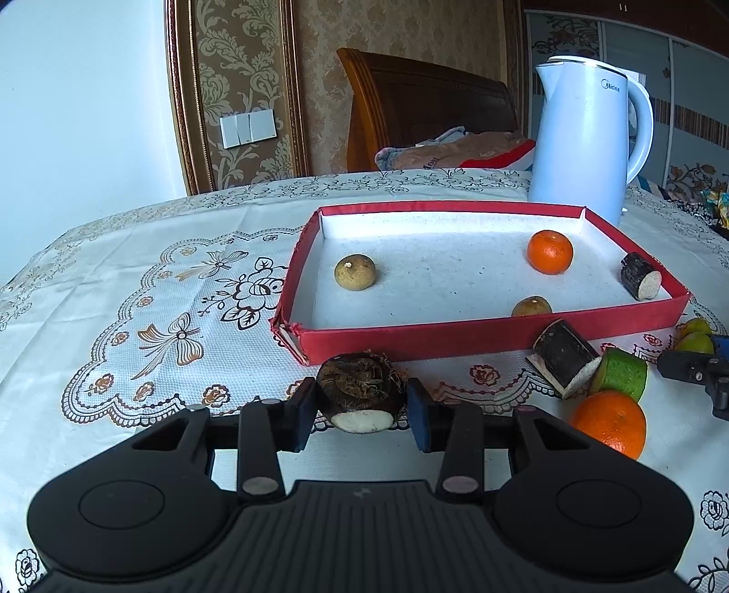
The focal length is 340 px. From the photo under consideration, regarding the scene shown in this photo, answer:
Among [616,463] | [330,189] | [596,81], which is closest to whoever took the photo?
[616,463]

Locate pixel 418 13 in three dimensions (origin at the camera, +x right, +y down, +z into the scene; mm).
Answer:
(283, -1417, 1206)

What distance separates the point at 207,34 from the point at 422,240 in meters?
0.83

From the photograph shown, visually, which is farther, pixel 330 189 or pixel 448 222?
pixel 330 189

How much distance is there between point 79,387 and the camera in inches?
7.19

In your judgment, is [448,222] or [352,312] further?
[448,222]

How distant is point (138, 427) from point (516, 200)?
51.6 cm

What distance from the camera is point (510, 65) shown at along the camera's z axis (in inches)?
83.15

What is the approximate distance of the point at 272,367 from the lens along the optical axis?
0.664ft

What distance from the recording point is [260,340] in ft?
0.74

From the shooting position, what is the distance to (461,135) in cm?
143.4

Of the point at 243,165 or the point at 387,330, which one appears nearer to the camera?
the point at 387,330

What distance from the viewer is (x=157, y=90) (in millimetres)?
611

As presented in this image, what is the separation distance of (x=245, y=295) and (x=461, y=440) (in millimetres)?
231

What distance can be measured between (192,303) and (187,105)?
0.70m

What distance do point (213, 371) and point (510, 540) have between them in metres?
0.20

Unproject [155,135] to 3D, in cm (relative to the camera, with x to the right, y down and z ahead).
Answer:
(-51.6, -42.3, 66.8)

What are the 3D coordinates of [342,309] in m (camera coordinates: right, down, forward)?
(-0.013, 0.004, 0.247)

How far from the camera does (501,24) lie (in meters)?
1.83

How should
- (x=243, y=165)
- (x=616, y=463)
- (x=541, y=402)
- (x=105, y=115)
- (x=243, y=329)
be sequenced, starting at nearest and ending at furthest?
1. (x=616, y=463)
2. (x=541, y=402)
3. (x=243, y=329)
4. (x=105, y=115)
5. (x=243, y=165)

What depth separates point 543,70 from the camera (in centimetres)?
31.9

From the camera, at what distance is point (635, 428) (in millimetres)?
110

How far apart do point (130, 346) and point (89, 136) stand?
74.7 centimetres
